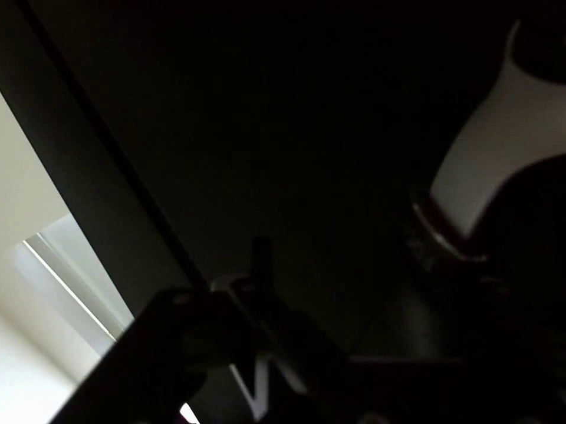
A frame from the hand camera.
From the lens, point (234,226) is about 23.5 centimeters away.
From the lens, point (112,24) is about 25.5 centimeters away.
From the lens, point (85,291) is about 318.3 centimeters away.
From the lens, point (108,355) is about 8.9 centimeters away.
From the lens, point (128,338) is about 9.5 centimeters away.
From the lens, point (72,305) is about 309.6 centimeters away.
